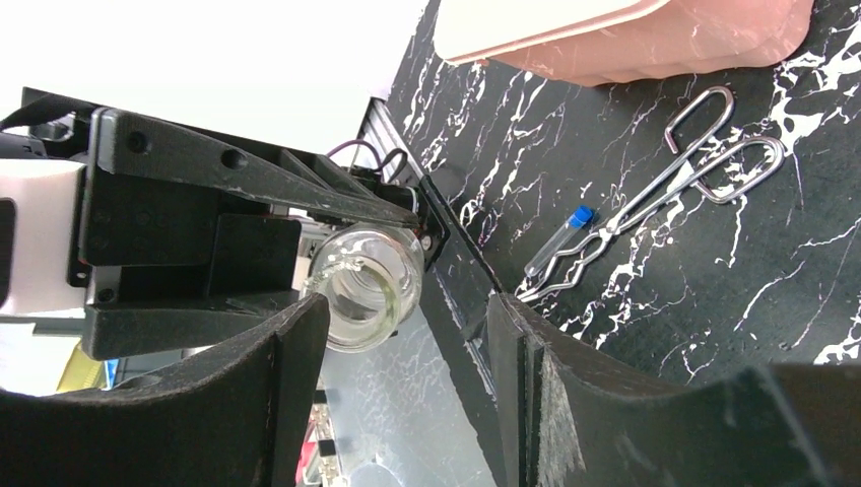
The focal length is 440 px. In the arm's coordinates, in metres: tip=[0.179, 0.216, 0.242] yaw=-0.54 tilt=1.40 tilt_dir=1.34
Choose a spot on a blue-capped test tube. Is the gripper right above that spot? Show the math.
Blue-capped test tube: at (578, 220)
Spot straight below the gripper: (743, 338)
Offset right in the picture: about -0.099 m
Offset up in the picture: about 0.110 m
Picture right, in the arm's axes = (cos(yaw), sin(yaw)) = (cos(-0.54), sin(-0.54)) = (0.858, -0.514)
Picture up, in the arm's axes = (-sin(yaw), cos(yaw)) = (0.514, 0.858)
Move = offset right * picture right + offset up * picture up = -0.099 * (0.858, -0.514) + 0.110 * (0.514, 0.858) = (-0.028, 0.145) m
New position = tip + move = (0.179, 0.216) + (-0.028, 0.145) = (0.151, 0.361) m
Distance to move = sqrt((-0.028)^2 + 0.145^2) = 0.148 m
Lined up (within 0.02 m)? 0.148 >= 0.02, so no
